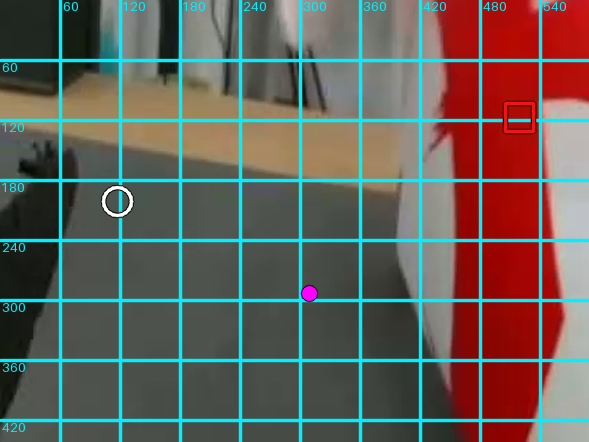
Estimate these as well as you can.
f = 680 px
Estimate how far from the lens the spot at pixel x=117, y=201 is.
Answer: 503 millimetres.
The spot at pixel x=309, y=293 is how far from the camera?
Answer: 424 millimetres.
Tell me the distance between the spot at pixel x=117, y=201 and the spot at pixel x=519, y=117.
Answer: 359 millimetres.
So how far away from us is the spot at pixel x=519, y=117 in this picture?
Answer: 205 millimetres.
